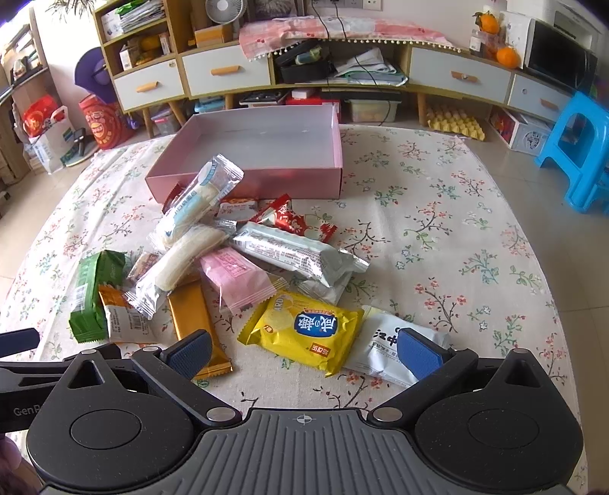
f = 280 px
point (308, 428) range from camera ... 5.1 centimetres.
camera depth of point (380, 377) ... 20.5 centimetres.
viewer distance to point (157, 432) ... 4.6 centimetres.
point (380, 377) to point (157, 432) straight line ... 19.0 centimetres.
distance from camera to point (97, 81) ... 90.1 centimetres.
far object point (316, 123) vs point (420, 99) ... Point (420, 99).
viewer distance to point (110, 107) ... 107.3 centimetres.
